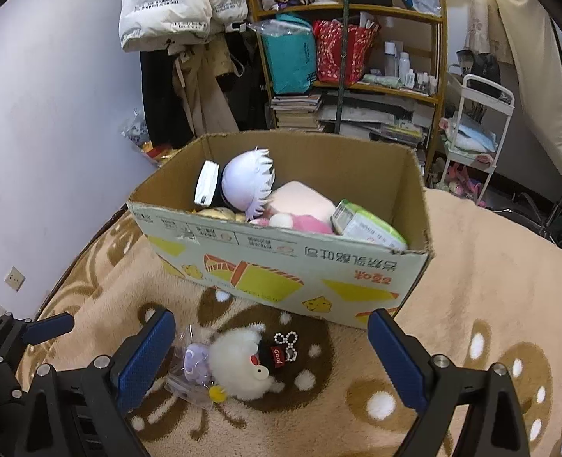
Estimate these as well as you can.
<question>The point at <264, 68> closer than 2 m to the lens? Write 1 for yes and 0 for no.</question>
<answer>1</answer>
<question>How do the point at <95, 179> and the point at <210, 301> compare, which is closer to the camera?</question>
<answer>the point at <210, 301></answer>
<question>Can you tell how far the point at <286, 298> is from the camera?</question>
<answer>0.197 m</answer>
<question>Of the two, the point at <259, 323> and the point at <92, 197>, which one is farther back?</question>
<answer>the point at <92, 197></answer>
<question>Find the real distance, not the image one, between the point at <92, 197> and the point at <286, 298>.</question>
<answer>1.135 m</answer>
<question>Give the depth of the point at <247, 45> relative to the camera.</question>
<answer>0.865 m</answer>
